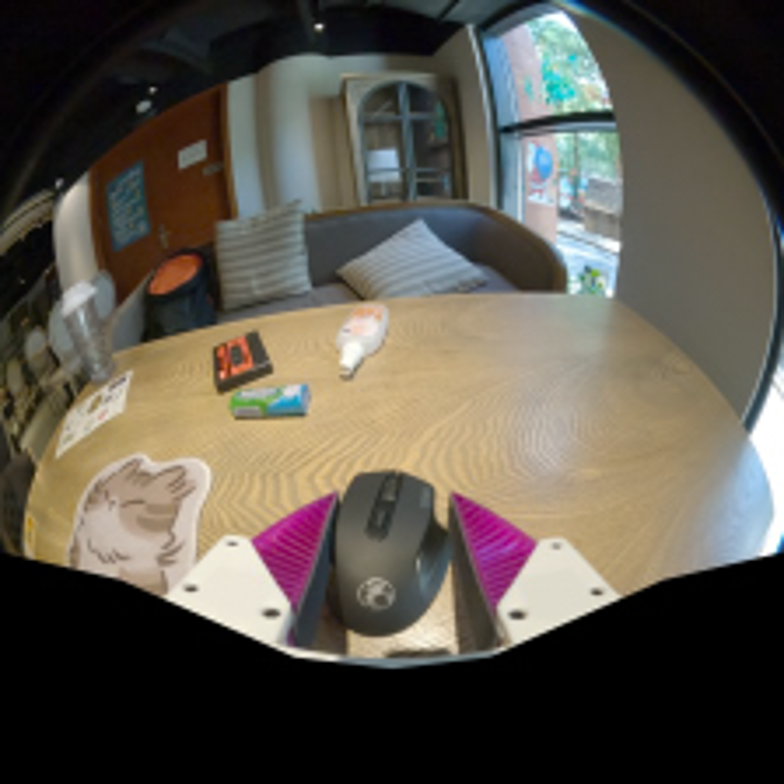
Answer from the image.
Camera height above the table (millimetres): 199
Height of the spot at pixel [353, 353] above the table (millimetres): 17
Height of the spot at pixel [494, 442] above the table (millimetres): 0
